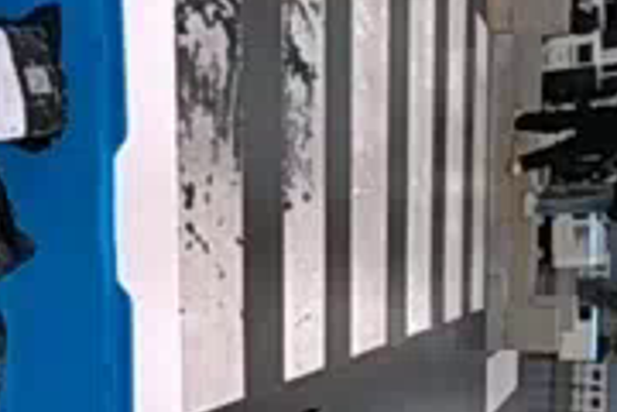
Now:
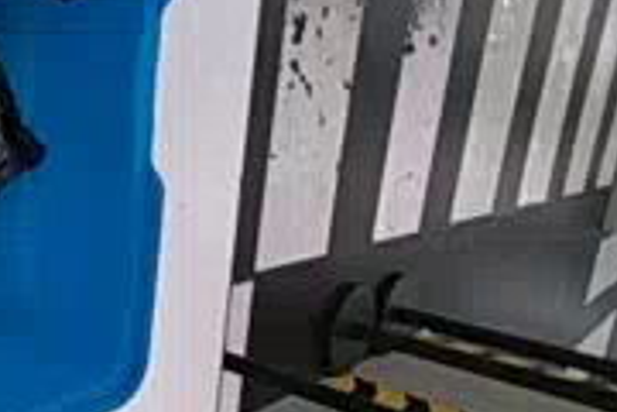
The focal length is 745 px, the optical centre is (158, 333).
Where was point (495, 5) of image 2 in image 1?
[353, 163]
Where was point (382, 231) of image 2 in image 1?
[292, 370]
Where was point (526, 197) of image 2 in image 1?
[413, 326]
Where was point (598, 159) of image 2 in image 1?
[467, 287]
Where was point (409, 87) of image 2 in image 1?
[293, 238]
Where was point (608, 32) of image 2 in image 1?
[450, 180]
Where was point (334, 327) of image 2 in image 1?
out of view
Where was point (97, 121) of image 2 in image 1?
[69, 247]
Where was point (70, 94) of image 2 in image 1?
[42, 228]
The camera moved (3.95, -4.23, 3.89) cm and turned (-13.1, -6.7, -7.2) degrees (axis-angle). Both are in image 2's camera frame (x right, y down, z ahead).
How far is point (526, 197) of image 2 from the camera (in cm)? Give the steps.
Same point in image 1: (413, 326)
Lens distortion: small
Without the rotation = (413, 326) rotated by (13.1, 6.7, 7.2) degrees = (533, 189)
Parallax in y = 189 − 197 = -8 px, too small to triangulate
Depth ≈ 388.8 cm
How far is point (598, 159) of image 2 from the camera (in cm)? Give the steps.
Same point in image 1: (467, 287)
Lens distortion: small
Without the rotation = (467, 287) rotated by (13.1, 6.7, 7.2) degrees = (604, 152)
Parallax in y = 152 − 159 = -7 px, too small to triangulate
Depth ≈ 494.6 cm
